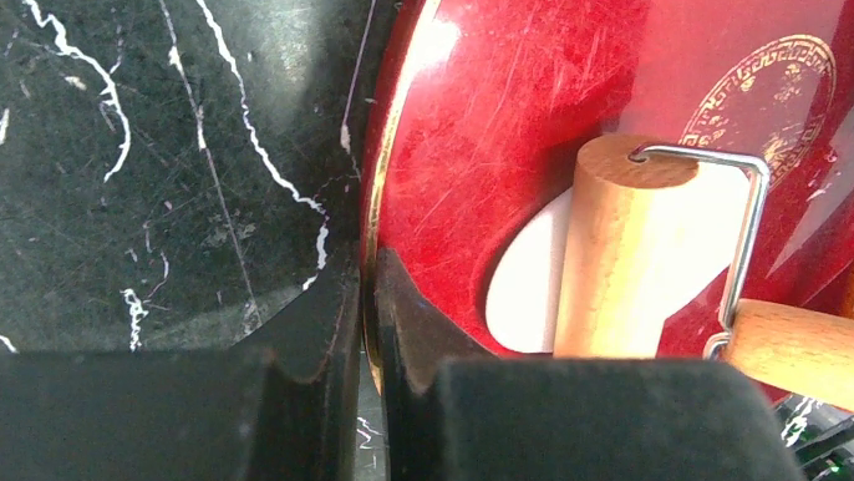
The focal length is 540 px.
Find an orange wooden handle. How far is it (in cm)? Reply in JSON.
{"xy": [834, 359], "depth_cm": 13.6}
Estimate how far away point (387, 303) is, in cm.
10.0
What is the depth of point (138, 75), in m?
0.107
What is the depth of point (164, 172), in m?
0.119
